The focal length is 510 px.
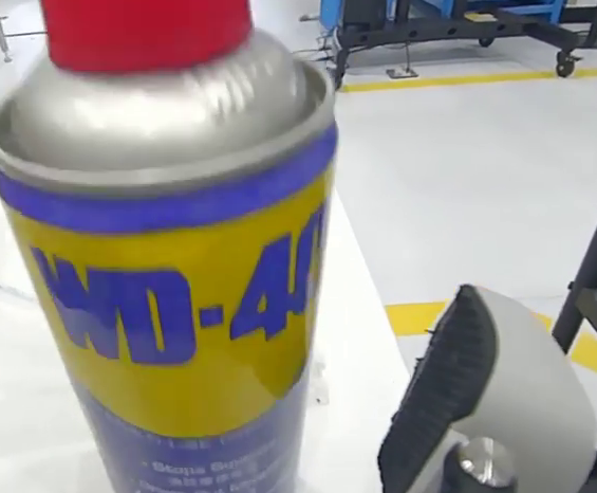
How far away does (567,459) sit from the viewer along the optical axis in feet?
0.272

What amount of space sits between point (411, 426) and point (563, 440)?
0.024m

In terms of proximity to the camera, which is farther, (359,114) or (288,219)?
(359,114)

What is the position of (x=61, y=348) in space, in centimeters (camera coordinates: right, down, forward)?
(-5.0, 2.1, 9.7)

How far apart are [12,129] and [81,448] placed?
0.165 m

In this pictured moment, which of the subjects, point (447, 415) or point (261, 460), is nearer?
point (447, 415)

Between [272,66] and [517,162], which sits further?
[517,162]

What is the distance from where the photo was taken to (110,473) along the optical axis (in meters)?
0.125

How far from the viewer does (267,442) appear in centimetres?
11.6

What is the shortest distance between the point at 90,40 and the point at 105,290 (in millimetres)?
37

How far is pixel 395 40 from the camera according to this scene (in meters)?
2.549

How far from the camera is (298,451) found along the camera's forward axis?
13.8cm

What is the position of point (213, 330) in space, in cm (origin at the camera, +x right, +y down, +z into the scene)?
(-1.5, 1.5, 8.6)

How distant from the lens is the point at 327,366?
0.237 m

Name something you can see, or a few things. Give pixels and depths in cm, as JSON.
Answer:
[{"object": "spray can", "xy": [153, 201], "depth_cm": 7.0}]

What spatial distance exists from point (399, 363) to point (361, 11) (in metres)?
2.524

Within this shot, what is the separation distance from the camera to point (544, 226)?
1461mm

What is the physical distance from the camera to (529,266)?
1323 millimetres
